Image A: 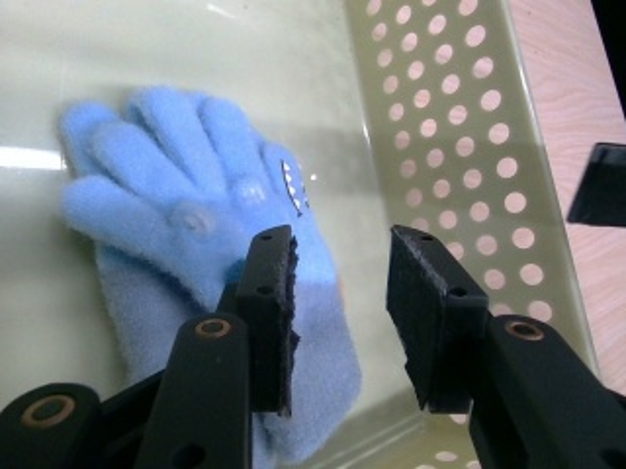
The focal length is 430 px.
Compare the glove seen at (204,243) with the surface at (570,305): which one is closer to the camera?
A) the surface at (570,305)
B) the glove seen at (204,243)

B

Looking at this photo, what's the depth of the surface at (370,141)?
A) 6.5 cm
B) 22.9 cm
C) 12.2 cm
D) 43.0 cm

B

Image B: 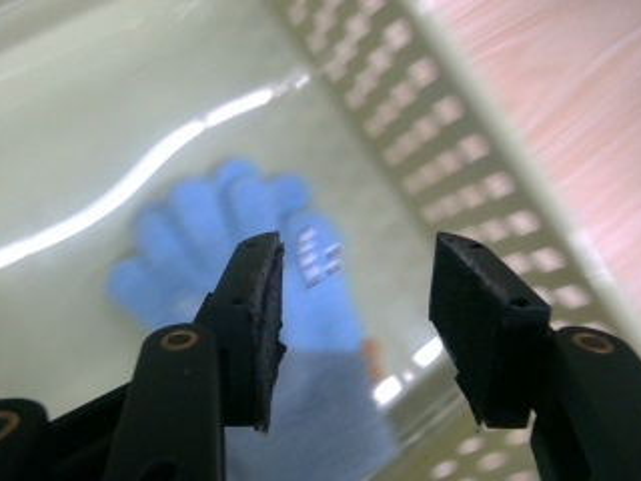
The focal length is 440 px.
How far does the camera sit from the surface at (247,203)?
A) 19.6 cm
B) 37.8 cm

A

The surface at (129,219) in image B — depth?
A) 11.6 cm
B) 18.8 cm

B

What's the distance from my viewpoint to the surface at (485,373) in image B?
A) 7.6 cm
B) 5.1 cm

A

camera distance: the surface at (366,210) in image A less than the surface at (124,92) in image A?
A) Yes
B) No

B

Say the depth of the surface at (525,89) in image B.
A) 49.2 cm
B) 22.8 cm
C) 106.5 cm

B

